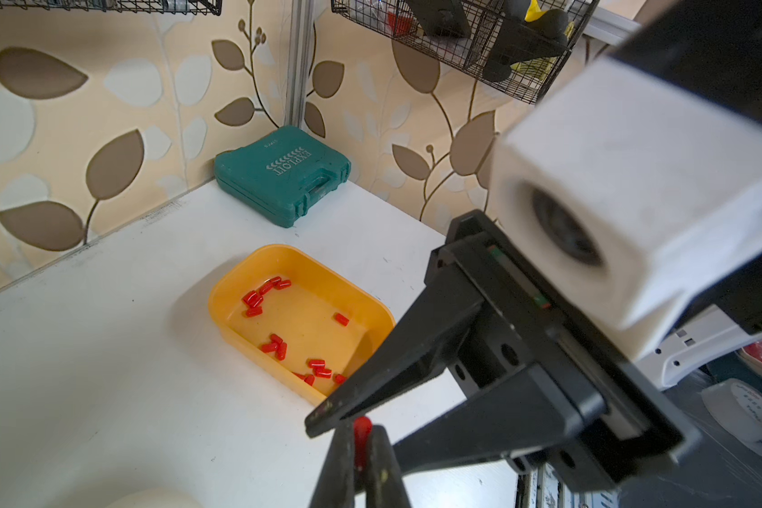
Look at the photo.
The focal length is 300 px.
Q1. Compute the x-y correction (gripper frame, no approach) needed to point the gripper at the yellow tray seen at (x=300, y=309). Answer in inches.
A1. Left: 3.8 inches and down: 7.2 inches.

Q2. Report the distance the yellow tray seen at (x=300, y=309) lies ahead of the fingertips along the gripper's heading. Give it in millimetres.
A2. 341 millimetres.

